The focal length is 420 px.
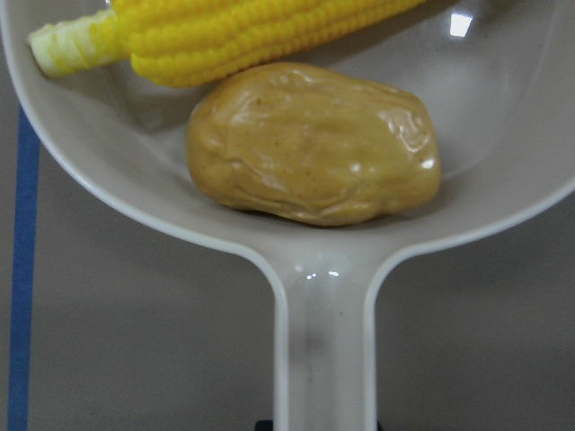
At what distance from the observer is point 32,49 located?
142 mm

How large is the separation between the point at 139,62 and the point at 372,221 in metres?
0.102

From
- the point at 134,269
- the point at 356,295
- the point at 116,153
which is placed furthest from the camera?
the point at 134,269

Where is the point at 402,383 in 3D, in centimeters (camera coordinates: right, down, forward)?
(5.6, 8.1, 20.4)

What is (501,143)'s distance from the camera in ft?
0.591

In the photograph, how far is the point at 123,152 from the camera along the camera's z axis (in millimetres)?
164

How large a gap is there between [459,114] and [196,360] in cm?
16.8

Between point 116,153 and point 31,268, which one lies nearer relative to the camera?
point 116,153

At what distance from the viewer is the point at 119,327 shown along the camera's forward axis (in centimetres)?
20.3

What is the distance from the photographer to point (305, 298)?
0.446 ft

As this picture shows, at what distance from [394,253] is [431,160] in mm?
40

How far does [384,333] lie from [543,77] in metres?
0.132

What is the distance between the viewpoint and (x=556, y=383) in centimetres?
20.5

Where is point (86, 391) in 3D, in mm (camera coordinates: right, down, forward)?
(-100, 87, 207)

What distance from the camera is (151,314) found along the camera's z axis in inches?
7.93

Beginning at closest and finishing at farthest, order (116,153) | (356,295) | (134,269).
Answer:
(356,295) < (116,153) < (134,269)

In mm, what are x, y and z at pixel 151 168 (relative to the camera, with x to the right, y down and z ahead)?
(-56, -20, 171)

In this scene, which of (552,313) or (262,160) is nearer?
(262,160)

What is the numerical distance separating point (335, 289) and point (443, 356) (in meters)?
0.099

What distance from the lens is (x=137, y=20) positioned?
0.139 meters

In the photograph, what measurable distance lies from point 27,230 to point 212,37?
130mm

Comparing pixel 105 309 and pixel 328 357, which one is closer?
pixel 328 357

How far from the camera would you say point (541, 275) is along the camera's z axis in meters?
0.198
